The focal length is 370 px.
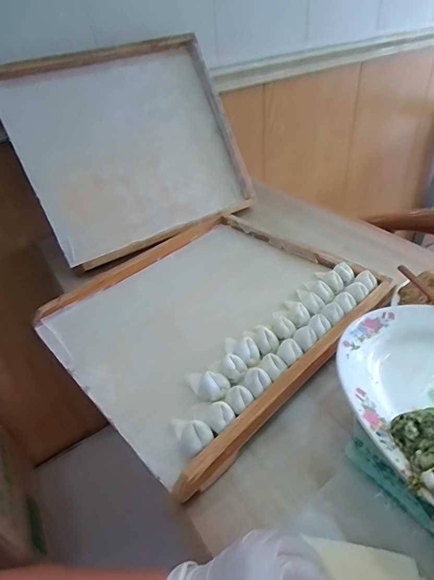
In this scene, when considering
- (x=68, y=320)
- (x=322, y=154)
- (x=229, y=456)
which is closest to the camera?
(x=229, y=456)

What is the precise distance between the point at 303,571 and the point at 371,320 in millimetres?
261

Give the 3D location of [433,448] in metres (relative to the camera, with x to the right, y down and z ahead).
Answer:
(0.172, 0.126, 0.296)

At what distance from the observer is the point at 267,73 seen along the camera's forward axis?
1052 millimetres

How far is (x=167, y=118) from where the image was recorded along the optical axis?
0.851 m

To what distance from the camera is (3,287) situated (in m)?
0.951

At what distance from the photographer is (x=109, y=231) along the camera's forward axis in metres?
0.863

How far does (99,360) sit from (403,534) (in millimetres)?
427

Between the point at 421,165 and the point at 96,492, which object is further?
the point at 421,165

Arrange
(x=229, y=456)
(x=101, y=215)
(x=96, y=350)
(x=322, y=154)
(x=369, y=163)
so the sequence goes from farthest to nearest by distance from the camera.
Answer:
(x=369, y=163) > (x=322, y=154) > (x=101, y=215) > (x=96, y=350) > (x=229, y=456)

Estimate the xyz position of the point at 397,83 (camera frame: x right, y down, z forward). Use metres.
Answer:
(0.660, -0.751, 1.358)

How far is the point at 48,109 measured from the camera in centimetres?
89.1

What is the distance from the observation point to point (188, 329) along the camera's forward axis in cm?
60.5

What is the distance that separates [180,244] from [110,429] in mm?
853

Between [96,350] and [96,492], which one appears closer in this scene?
[96,350]

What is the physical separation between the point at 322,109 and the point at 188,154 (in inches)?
24.90

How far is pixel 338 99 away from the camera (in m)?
1.251

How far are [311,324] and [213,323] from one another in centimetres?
16.3

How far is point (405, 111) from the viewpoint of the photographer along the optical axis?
1.447 metres

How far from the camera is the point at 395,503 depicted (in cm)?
37.6

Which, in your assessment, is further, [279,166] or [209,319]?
[279,166]

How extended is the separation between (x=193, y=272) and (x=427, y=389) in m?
0.433

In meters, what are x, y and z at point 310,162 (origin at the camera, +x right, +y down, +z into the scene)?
(0.338, -0.459, 1.345)
